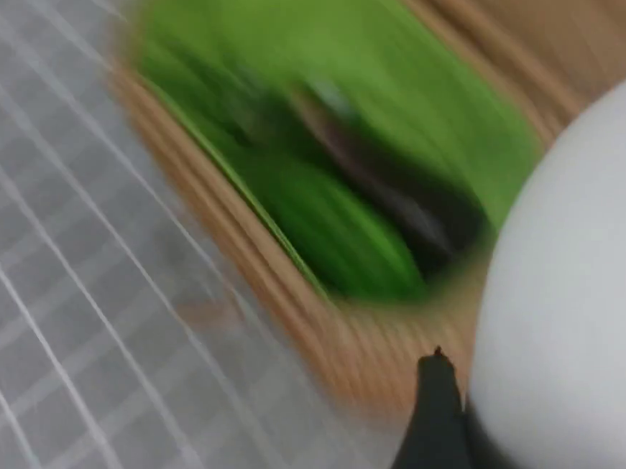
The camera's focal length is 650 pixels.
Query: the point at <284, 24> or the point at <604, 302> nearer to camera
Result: the point at <604, 302>
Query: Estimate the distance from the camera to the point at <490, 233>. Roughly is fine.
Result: 37 cm
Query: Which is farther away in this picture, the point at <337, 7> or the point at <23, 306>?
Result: the point at <23, 306>
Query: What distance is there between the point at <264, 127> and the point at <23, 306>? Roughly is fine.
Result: 23 cm
